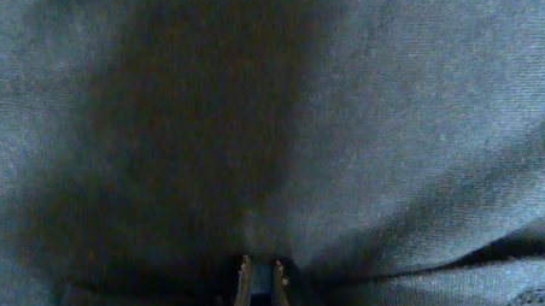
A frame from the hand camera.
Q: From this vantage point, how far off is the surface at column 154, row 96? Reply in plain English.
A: The depth of the surface at column 154, row 96 is 7.8 centimeters.
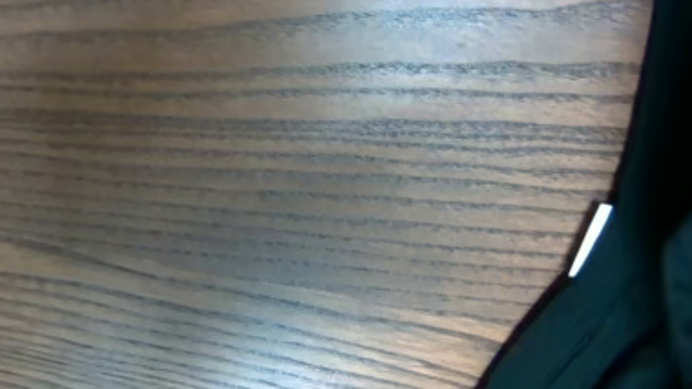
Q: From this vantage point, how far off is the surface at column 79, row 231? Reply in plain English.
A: The depth of the surface at column 79, row 231 is 18.6 centimeters.
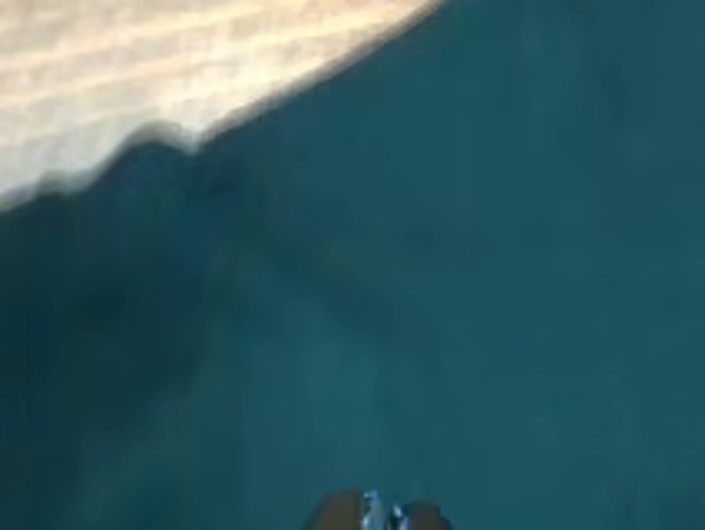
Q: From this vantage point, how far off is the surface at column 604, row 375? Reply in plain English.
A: The depth of the surface at column 604, row 375 is 23.1 centimeters.
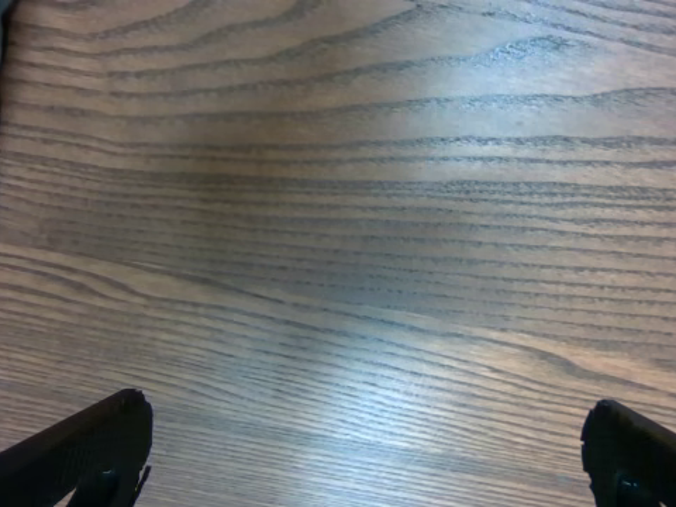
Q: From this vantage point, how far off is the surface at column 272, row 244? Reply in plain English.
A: The depth of the surface at column 272, row 244 is 19.5 centimeters.
